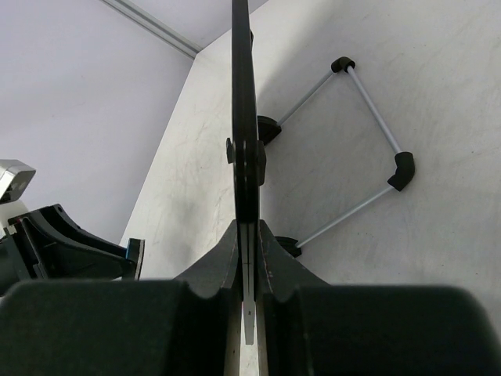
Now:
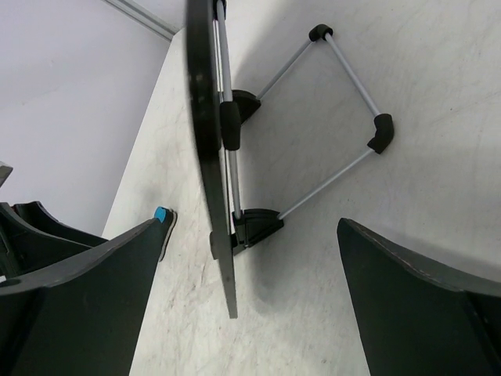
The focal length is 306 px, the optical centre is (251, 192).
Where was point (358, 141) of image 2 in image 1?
[377, 175]
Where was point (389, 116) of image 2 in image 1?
[410, 154]
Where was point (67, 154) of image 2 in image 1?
[91, 165]
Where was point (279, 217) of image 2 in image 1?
[297, 245]
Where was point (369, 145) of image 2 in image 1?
[389, 182]
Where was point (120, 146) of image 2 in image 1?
[141, 158]
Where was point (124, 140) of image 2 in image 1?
[145, 153]
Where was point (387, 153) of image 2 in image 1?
[407, 190]
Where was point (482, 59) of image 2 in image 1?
out of view
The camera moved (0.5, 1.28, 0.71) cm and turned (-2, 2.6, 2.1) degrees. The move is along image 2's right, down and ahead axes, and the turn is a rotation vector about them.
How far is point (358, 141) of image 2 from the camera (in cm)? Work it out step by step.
Same point in image 1: (377, 175)
Lens distortion: small
With the camera's turn undone = (377, 175) rotated by (2, -2.6, -2.1) degrees = (360, 160)
Parallax in y = 160 - 141 = 19 px
Pixels from centre = 160 - 192 = -32 px
Depth = (focal length * move down - pixels from centre * move ahead) / parallax = (306 * 1.28 - (-32) * 0.71) / 19 = (391.68 - (-22.72)) / 19 = 414.4 / 19 = 21.8 cm
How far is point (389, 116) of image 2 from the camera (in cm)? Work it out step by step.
Same point in image 1: (410, 154)
Lens distortion: small
With the camera's turn undone = (410, 154) rotated by (2, -2.6, -2.1) degrees = (392, 139)
Parallax in y = 139 - 116 = 23 px
Pixels from centre = 139 - 192 = -53 px
Depth = (focal length * move down - pixels from centre * move ahead) / parallax = (306 * 1.28 - (-53) * 0.71) / 23 = (391.68 - (-37.63)) / 23 = 429.31 / 23 = 18.7 cm
